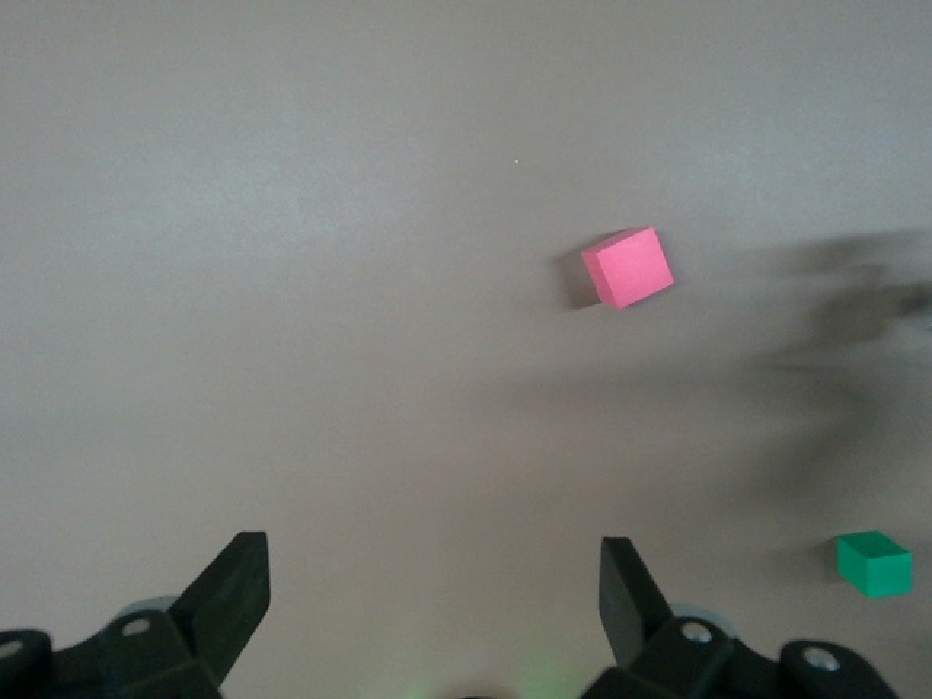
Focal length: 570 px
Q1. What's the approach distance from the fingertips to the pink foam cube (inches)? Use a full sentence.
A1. To be level with the pink foam cube, the gripper must still advance 15.1 inches.

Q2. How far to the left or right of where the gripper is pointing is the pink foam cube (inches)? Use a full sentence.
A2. The left/right gap between the gripper fingers and the pink foam cube measures 6.3 inches right.

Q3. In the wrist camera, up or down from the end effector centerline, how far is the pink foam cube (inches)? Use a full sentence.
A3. In the gripper's frame, the pink foam cube sits relative to its pointing line, up or down, at 4.4 inches up.

